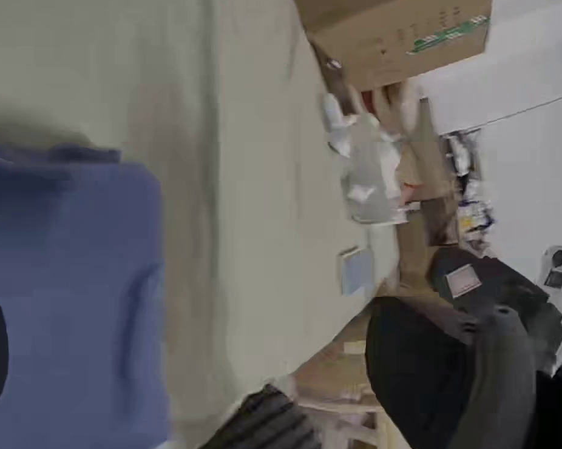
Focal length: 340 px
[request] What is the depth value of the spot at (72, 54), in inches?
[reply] 7.1 inches
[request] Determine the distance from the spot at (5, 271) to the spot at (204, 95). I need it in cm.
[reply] 26.2 centimetres
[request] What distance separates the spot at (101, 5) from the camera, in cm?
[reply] 20.3 centimetres
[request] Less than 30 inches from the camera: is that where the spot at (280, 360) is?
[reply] Yes
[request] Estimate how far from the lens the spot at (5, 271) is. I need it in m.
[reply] 0.102 metres
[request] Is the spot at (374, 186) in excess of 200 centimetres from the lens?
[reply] No
